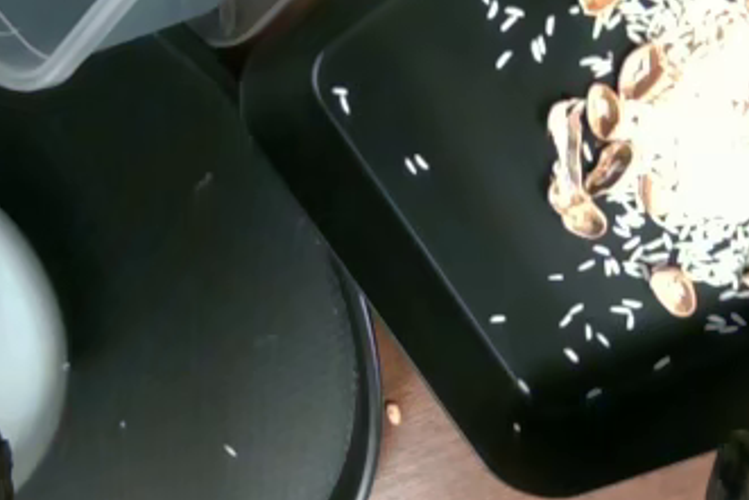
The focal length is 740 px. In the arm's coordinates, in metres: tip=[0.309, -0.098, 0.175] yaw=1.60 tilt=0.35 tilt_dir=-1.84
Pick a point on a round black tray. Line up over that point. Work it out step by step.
Round black tray: pixel (197, 489)
Going straight down, the gripper lands at: (527, 140)
Offset right in the picture: about -0.148 m
Offset up in the picture: about -0.195 m
Picture right, in the arm's axes = (cos(yaw), sin(yaw)) = (cos(1.60), sin(1.60)) = (-0.029, 1.000)
Picture up, in the arm's axes = (-sin(yaw), cos(yaw)) = (-1.000, -0.029)
Move = offset right * picture right + offset up * picture up = -0.148 * (-0.029, 1.000) + (-0.195) * (-1.000, -0.029) = (0.199, -0.142) m
New position = tip + move = (0.309, -0.098) + (0.199, -0.142) = (0.508, -0.240) m
Distance to move = sqrt(0.199^2 + (-0.142)^2) = 0.244 m
Already lined up (within 0.02 m)? 0.244 >= 0.02, so no
